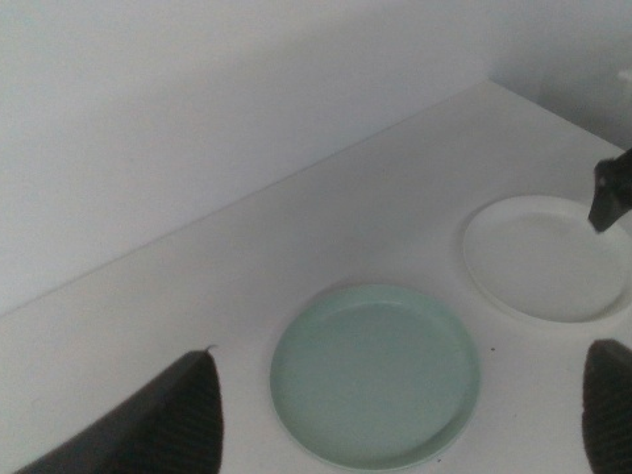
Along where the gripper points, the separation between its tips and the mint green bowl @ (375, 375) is 35.8 centimetres.
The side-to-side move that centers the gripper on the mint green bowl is 0.9 centimetres left.
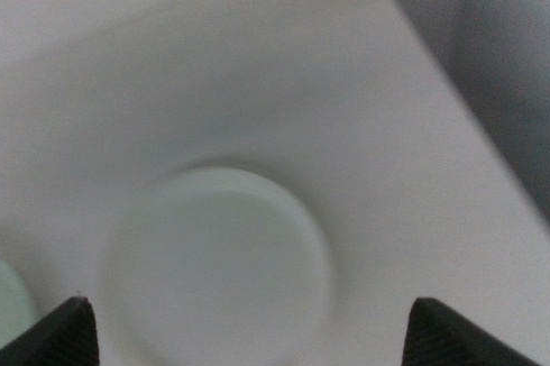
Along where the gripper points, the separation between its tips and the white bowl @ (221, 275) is 26.3 centimetres.
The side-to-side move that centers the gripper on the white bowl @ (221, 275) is 0.6 centimetres left.
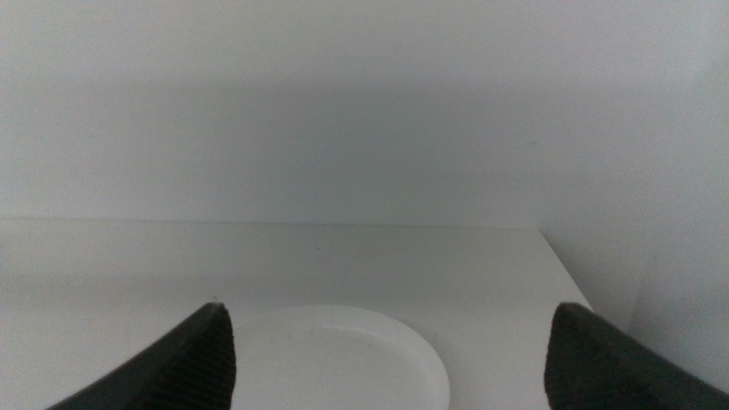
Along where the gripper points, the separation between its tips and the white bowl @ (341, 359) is 25.2 centimetres.
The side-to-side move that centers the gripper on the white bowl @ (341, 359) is 2.5 centimetres left.
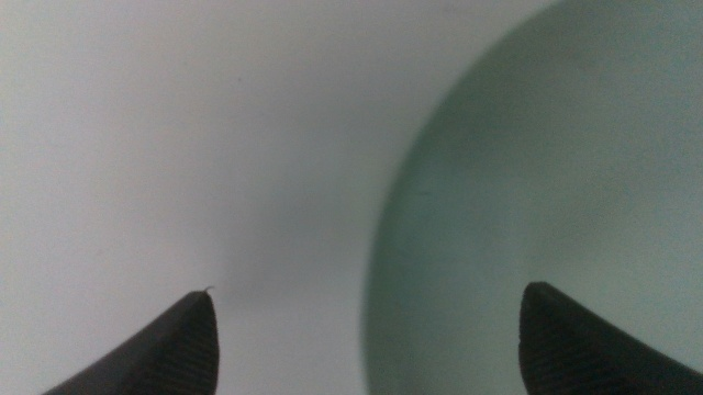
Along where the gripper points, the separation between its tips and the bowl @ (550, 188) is 4.4 centimetres.
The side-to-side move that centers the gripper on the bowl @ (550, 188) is 5.7 centimetres right.
